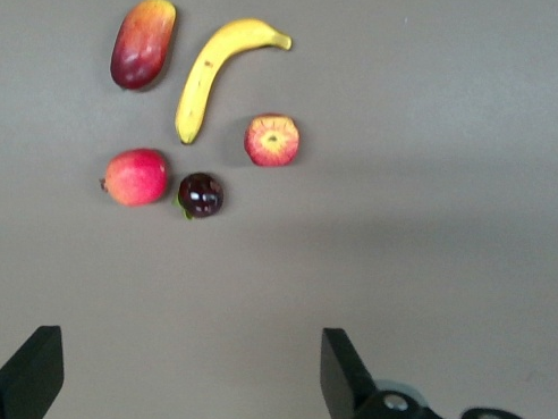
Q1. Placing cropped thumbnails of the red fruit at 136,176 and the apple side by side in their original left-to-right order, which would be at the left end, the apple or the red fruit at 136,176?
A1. The red fruit.

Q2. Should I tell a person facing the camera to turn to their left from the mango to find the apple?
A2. Yes.

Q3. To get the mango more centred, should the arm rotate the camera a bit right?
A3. No.

